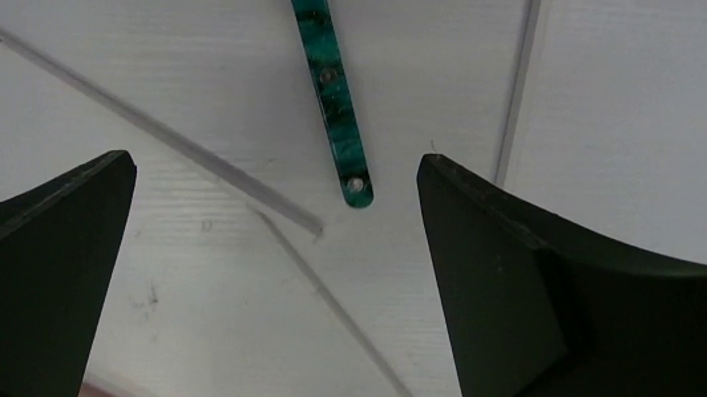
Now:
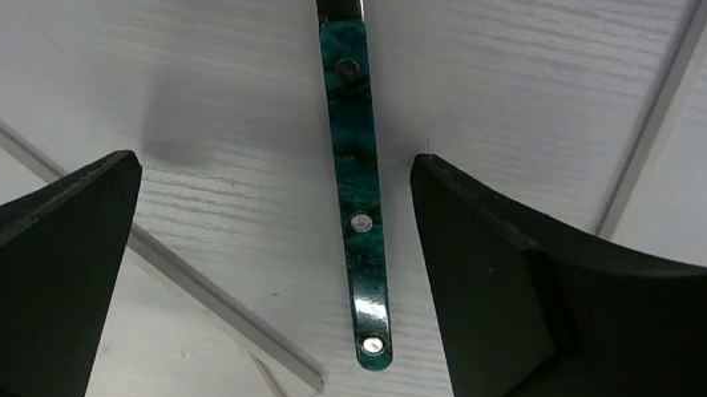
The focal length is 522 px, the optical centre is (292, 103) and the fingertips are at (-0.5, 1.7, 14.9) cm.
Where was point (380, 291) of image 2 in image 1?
[353, 135]
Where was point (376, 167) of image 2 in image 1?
[333, 31]
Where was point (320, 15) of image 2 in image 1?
out of view
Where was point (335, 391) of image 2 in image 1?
[332, 239]
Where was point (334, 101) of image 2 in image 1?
out of view
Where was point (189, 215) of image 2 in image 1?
[190, 102]
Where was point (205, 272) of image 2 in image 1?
[210, 148]
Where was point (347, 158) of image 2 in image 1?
[308, 22]
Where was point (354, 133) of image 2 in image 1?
[309, 0]
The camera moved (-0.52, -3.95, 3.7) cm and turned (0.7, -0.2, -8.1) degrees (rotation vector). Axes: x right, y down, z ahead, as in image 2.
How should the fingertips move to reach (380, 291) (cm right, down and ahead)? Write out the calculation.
In image 1: (353, 135)
Lens distortion: small
Without the rotation = (353, 135) rotated by (-0.7, 0.2, 8.1) degrees = (349, 150)
Disparity in y = 150 − 291 = -141 px
Pixels from centre = 150 − 103 = 47 px
Depth = (focal length × move down − pixels from centre × move ahead) ÷ disparity = (522 × (-3.95) − 47 × 3.7) ÷ (-141) = (-2061.9 − 173.9) ÷ (-141) = -2235.8 ÷ (-141) = 15.9 cm
Right of the camera = (x − centre x) × depth ÷ focal length = (380 − 292) × 15.9 ÷ 522 = 2.7 cm
Down from the camera = (y − centre y) × depth ÷ focal length = (291 − 103) × 15.9 ÷ 522 = 5.7 cm
From the fingertips = (right, down, depth) − fingertips = (2.7, 5.7, 15.9) − (-0.5, 1.7, 14.9) = (3.2, 4.0, 1.0) cm
Between the fingers? no
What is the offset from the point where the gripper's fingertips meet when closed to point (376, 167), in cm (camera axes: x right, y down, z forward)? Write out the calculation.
In image 1: (333, 31)
Lens distortion: small
Without the rotation = (333, 31) rotated by (-0.7, 0.2, 8.1) degrees = (344, 44)
Disparity in y = 44 − 167 = -123 px
Pixels from centre = 44 − 103 = -59 px
Depth = (focal length × move down − pixels from centre × move ahead) ÷ disparity = (522 × (-3.95) − (-59) × 3.7) ÷ (-123) = (-2061.9 − (-218.3)) ÷ (-123) = -1843.6 ÷ (-123) = 15.0 cm
Right of the camera = (x − centre x) × depth ÷ focal length = (376 − 292) × 15.0 ÷ 522 = 2.4 cm
Down from the camera = (y − centre y) × depth ÷ focal length = (167 − 103) × 15.0 ÷ 522 = 1.8 cm
From the fingertips = (right, down, depth) − fingertips = (2.4, 1.8, 15.0) − (-0.5, 1.7, 14.9) = (2.9, 0.1, 0.1) cm
Between the fingers? maybe
